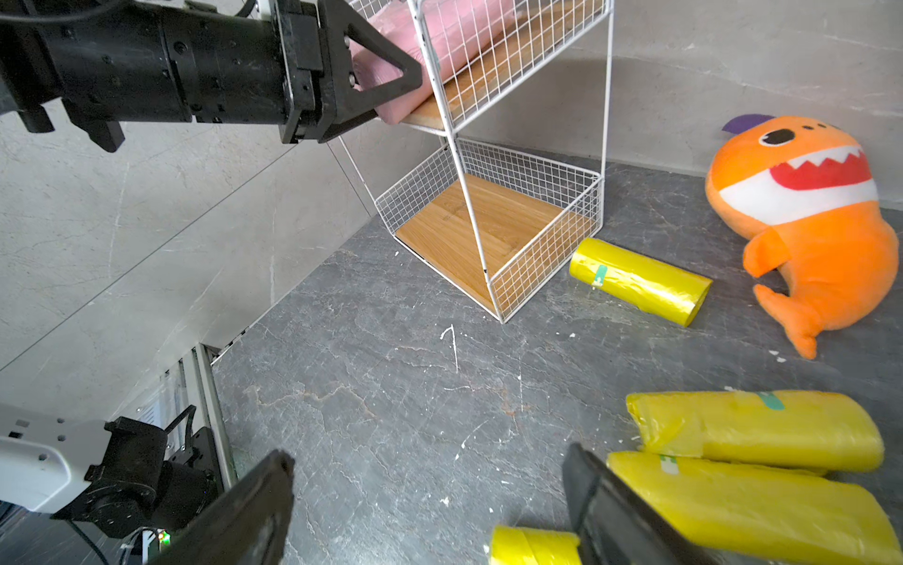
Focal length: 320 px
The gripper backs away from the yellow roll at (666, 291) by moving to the left.
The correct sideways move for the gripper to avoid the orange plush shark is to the left.
